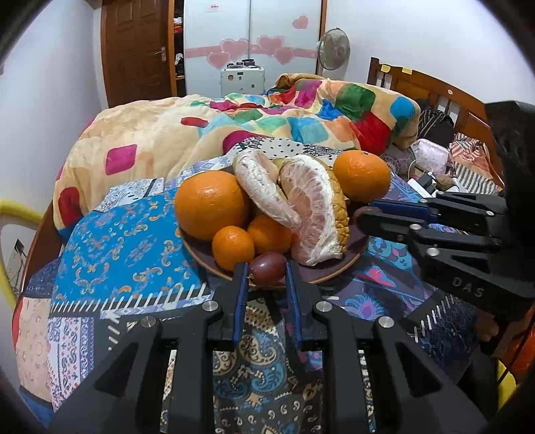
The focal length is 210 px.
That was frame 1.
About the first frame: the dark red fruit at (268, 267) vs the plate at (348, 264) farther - the plate
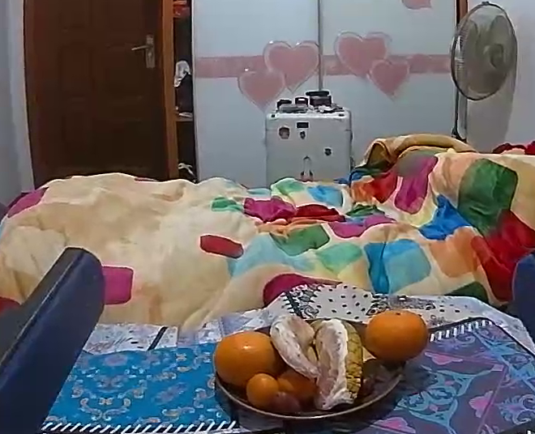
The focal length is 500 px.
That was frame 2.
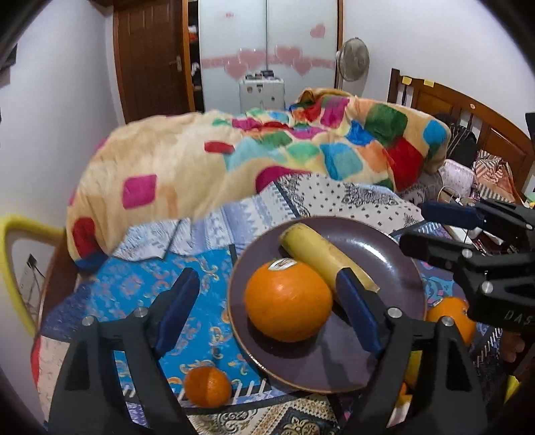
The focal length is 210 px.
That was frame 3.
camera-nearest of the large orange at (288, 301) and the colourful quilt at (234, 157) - the large orange
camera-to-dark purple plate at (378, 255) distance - 20.7 cm
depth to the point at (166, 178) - 40.5 cm
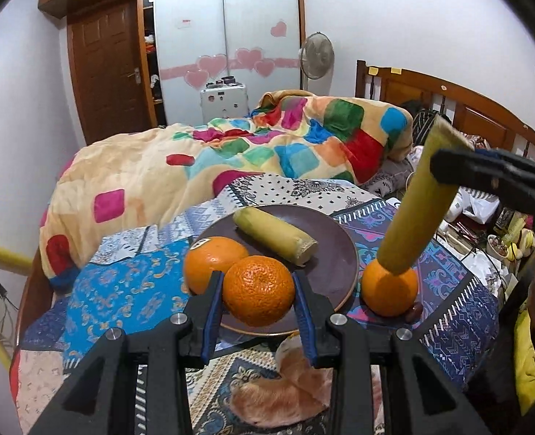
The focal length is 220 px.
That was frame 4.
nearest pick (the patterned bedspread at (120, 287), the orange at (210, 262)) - the orange
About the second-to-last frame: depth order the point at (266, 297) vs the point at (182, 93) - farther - the point at (182, 93)
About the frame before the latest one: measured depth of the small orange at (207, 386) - 10.2 cm
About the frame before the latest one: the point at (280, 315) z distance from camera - 11.6 cm
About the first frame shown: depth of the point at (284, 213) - 14.0 cm
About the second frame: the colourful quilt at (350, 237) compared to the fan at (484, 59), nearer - the colourful quilt
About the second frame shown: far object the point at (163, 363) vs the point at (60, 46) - the point at (60, 46)
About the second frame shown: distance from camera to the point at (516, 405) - 41.4 cm
